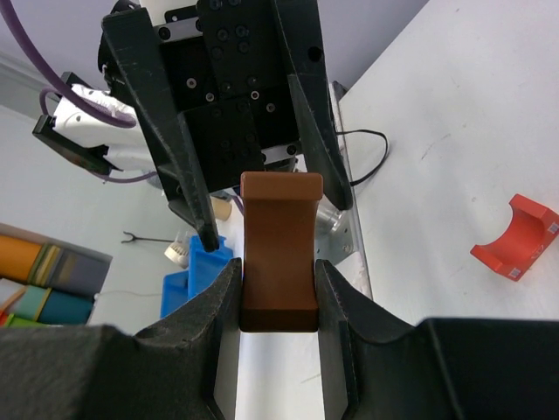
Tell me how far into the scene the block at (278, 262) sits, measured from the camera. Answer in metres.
~0.138 m

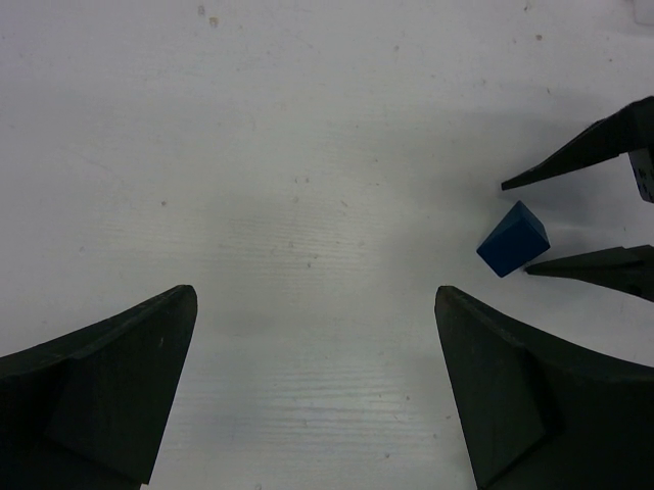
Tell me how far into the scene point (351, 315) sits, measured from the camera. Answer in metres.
~0.271 m

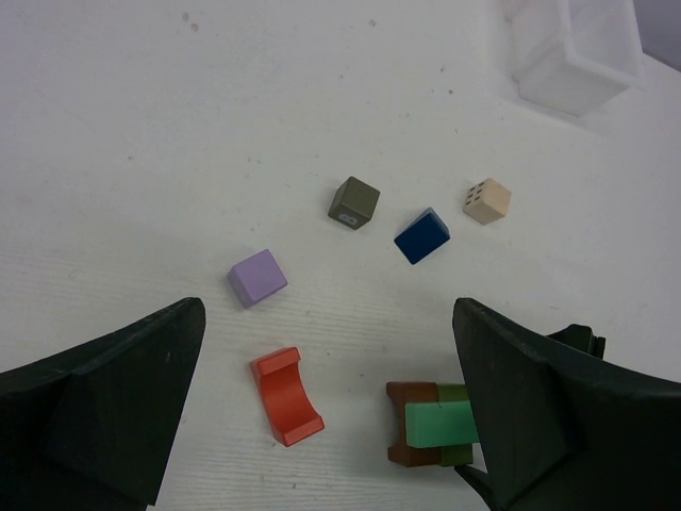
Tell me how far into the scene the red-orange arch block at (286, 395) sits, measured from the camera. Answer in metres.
~0.293 m

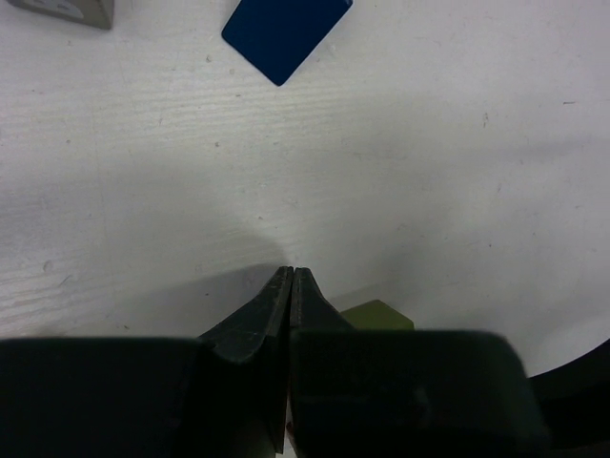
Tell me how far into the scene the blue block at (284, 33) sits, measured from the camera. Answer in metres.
~0.134 m

